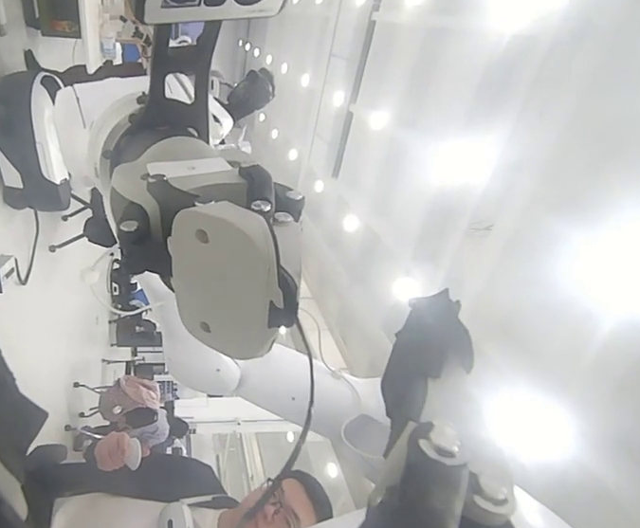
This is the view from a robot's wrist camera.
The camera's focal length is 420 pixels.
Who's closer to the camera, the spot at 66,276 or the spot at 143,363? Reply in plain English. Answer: The spot at 66,276 is closer to the camera.
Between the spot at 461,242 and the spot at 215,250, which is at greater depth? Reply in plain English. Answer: The spot at 461,242 is more distant.
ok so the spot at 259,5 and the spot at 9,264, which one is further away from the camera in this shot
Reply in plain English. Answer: The spot at 9,264, I'd say.
